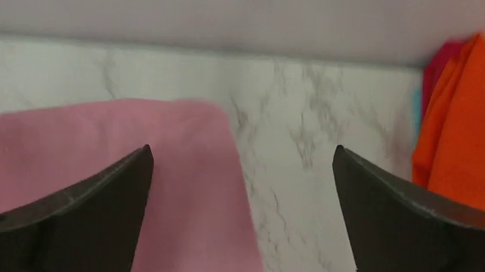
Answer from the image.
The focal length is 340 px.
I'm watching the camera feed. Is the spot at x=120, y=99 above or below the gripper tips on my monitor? above
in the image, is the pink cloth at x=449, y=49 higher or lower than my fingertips higher
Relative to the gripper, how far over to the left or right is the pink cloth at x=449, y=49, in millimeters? right: 245 millimeters
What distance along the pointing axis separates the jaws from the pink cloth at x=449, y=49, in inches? roughly 8.9 inches
